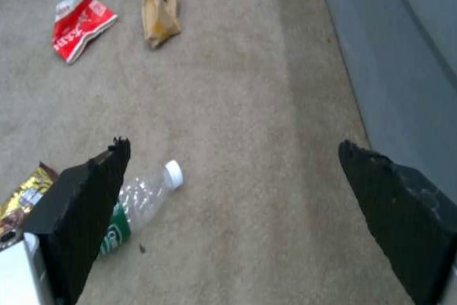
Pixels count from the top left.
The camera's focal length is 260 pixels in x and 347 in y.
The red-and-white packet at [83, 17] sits 63.4 cm from the camera.
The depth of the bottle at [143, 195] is 35.5 cm.
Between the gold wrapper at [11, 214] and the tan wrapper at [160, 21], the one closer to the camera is the gold wrapper.
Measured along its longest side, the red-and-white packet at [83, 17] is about 14.6 cm.
